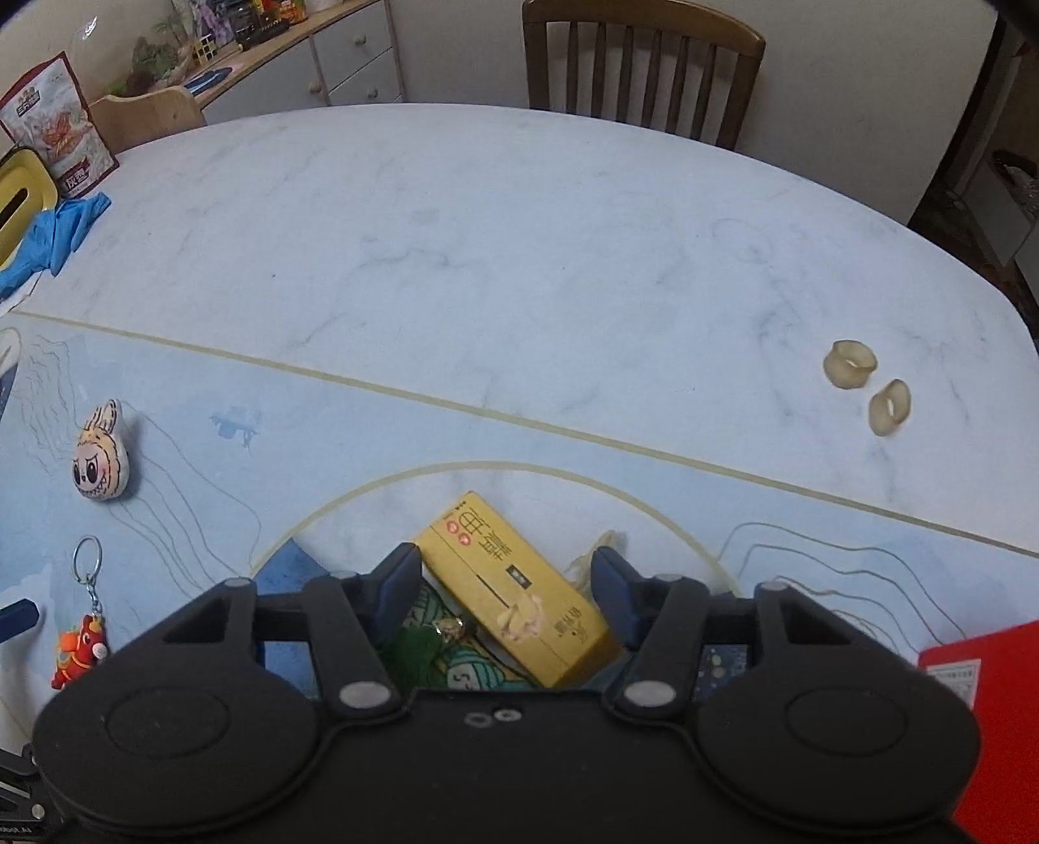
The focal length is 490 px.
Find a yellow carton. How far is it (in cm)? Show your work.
Pixel: (481, 561)
Edges: (486, 627), (549, 564)
Apparent size = √((549 - 486)² + (627 - 564)²) = 89 px
Physical size ≈ 3.0 cm
Distance = focal length × physical size / apparent size = 490 × 3.0 / 89 = 16.5 cm
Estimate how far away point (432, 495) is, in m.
0.206
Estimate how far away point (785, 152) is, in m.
0.811
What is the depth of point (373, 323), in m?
0.251
